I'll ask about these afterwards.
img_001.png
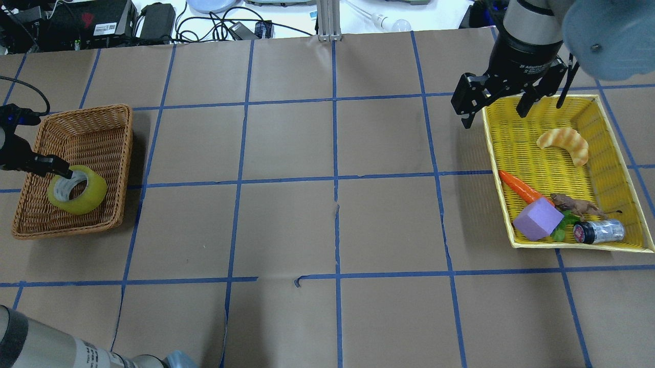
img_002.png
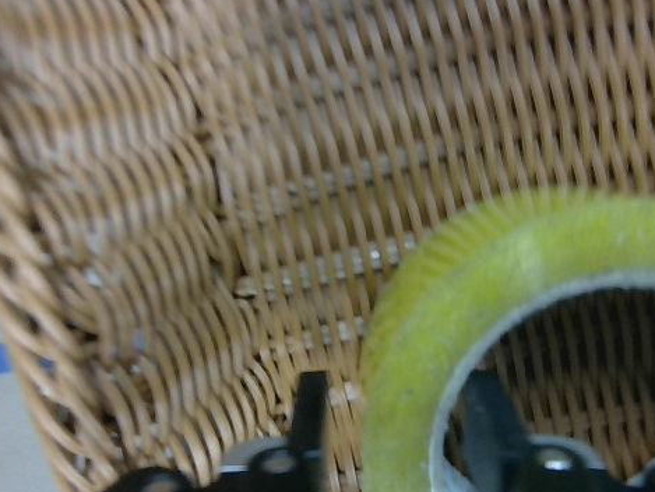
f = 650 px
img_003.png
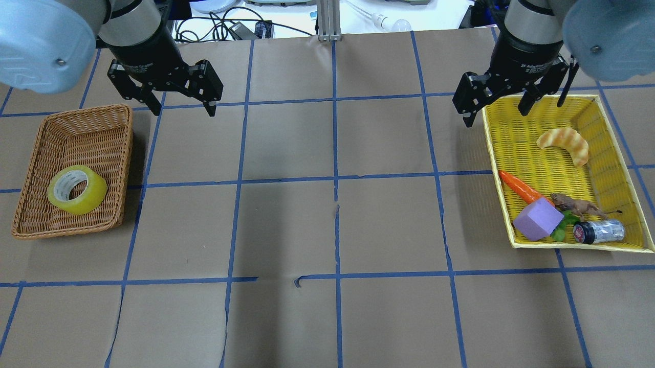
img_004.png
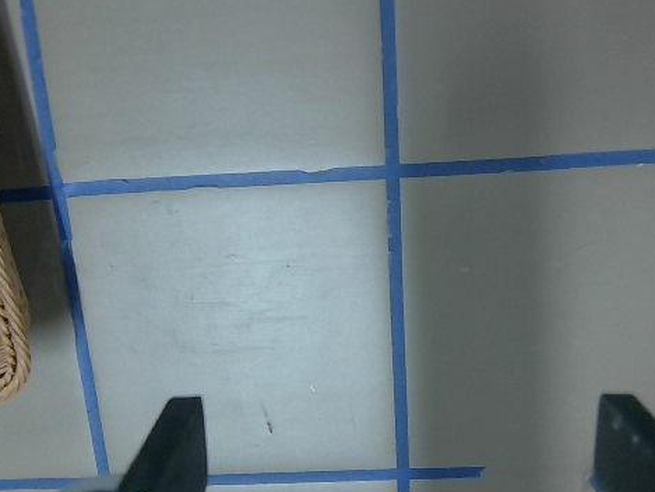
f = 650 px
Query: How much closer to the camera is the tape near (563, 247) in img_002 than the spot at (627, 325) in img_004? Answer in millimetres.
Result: 332 millimeters
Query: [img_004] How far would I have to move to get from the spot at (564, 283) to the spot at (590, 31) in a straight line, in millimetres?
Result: 170 millimeters
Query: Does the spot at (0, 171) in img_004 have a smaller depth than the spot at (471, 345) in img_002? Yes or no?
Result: no
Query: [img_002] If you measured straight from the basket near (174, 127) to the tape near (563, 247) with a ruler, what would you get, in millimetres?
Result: 112 millimeters
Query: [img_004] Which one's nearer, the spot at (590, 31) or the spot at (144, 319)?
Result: the spot at (590, 31)
